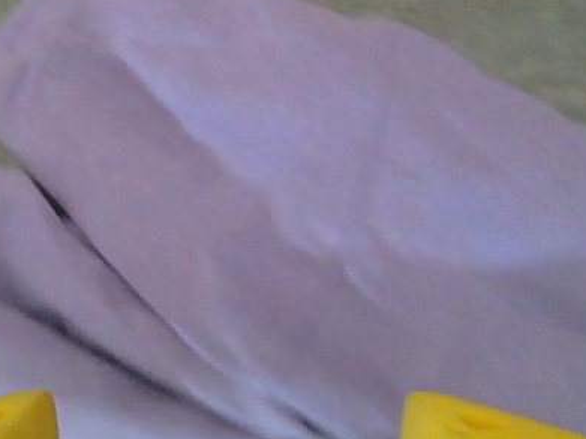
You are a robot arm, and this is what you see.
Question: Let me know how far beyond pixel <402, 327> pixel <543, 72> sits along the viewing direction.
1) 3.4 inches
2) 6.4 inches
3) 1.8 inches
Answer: 1

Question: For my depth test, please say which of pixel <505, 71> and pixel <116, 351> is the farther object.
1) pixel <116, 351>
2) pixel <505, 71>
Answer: 2

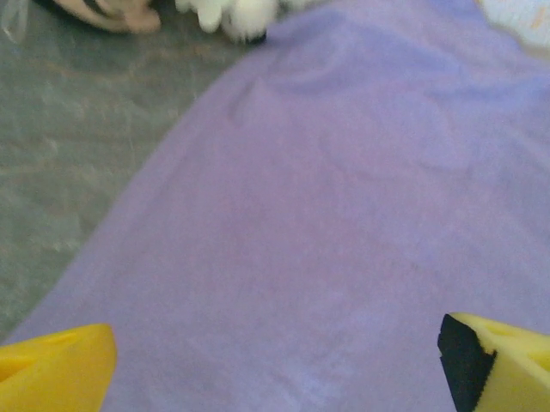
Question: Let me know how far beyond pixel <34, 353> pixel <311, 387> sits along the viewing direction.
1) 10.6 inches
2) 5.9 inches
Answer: 2

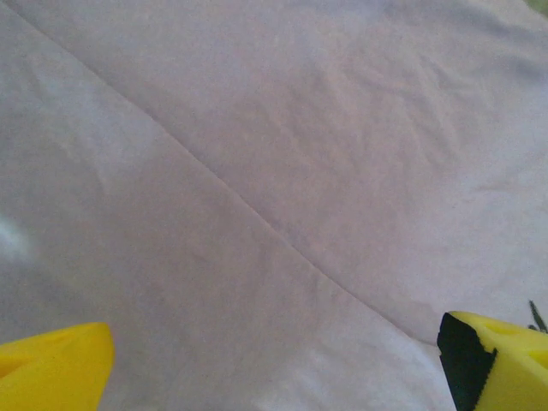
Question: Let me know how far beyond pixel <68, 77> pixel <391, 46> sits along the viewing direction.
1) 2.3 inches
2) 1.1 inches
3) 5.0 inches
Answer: 1

